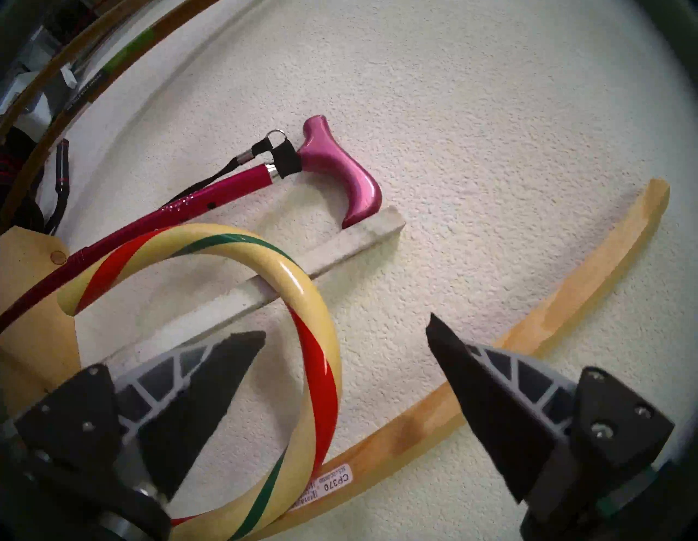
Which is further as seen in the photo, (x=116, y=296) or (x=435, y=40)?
(x=116, y=296)

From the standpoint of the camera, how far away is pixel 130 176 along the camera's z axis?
13.14 inches

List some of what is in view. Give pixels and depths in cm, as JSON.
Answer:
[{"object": "magenta cane", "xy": [227, 182], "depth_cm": 21.2}, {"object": "thin white slat", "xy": [340, 246], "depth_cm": 18.9}, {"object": "cream candy-cane stick", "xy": [317, 325], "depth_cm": 15.1}]

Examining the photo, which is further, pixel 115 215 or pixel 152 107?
pixel 152 107

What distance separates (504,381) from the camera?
6.8 cm

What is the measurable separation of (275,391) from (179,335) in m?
0.092

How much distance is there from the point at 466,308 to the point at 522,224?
7.7 cm

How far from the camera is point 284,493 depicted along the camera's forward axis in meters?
0.118

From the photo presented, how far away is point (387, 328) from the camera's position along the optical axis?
0.201 meters

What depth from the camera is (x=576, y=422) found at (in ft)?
0.154

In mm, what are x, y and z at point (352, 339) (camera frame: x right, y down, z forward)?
(6, 58, 207)

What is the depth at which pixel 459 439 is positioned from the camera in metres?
0.171

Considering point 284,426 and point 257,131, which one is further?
point 257,131

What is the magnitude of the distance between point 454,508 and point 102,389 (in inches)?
9.07

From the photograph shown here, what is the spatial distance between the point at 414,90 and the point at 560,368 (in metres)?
0.263

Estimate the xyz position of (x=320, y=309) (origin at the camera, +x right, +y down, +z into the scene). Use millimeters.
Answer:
(-15, 26, 156)

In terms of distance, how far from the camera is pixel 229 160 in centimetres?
28.0

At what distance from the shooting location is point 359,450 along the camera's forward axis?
135 millimetres
